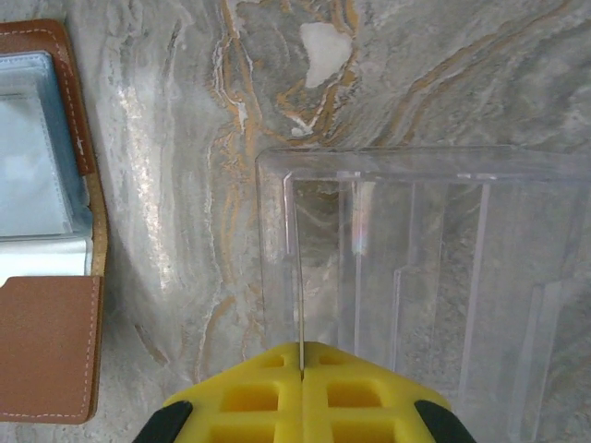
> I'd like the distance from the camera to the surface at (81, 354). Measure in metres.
0.141m
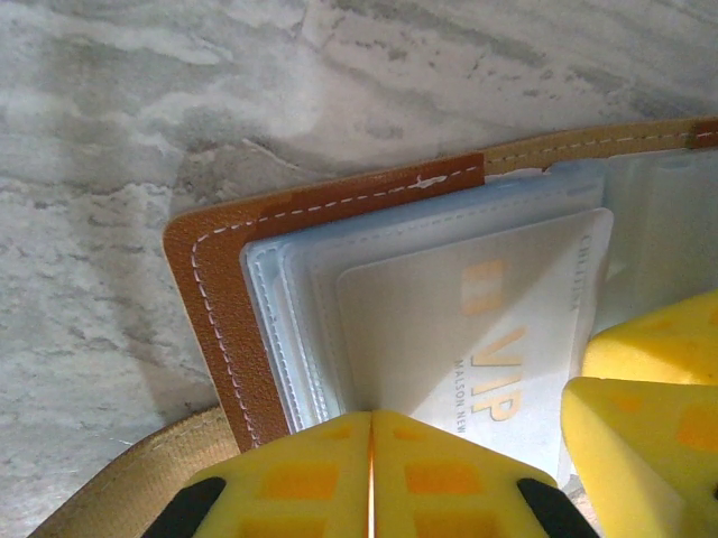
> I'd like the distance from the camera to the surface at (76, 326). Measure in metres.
0.074m
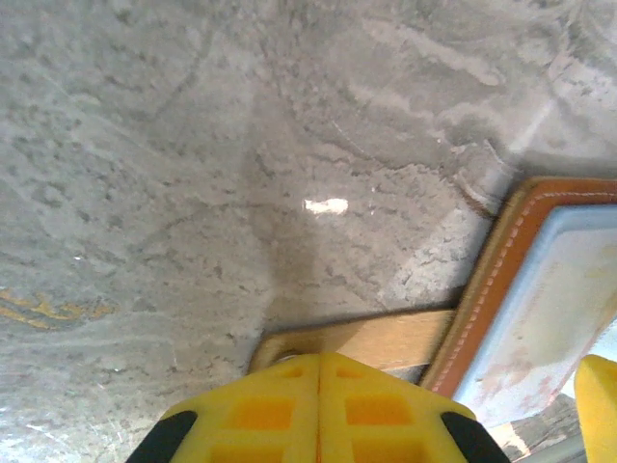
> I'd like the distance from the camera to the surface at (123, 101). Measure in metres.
0.052m
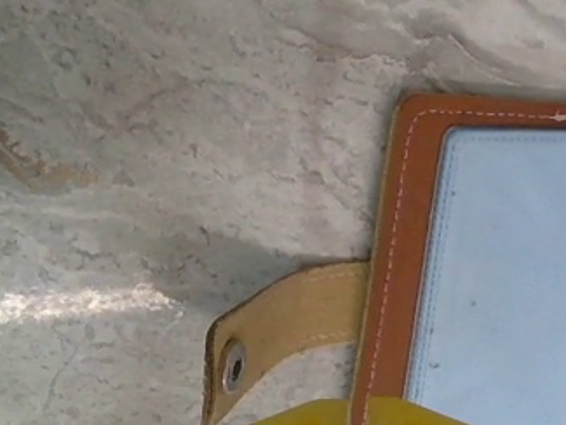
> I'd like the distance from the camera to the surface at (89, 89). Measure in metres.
0.132m
